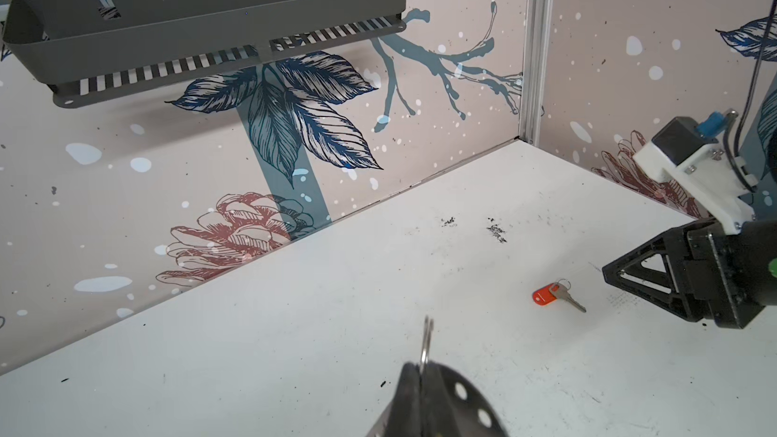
How far in front of the tool tip does the red-orange tag at [543, 296] sit along the tool axis, ignoring sideways offset? Measure in cm.

28.6

Horizontal alignment with the red-orange tag at [543, 296] requires moving which way, left or right?

right

